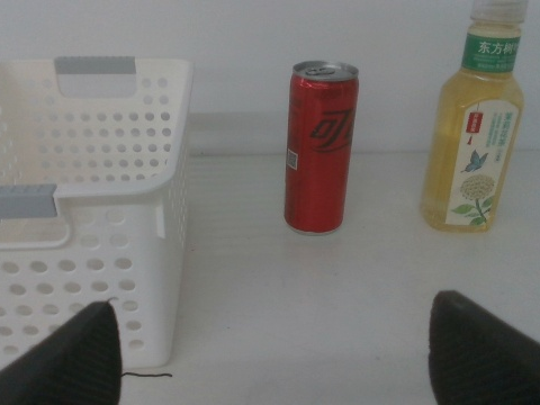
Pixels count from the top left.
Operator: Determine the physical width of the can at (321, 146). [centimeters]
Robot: 5.2 cm
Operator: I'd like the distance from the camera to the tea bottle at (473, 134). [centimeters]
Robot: 42.0 cm
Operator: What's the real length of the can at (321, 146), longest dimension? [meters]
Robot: 0.149 m
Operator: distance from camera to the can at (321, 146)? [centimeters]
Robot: 41.4 cm
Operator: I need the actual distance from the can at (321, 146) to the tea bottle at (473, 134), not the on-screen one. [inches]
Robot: 5.0 in
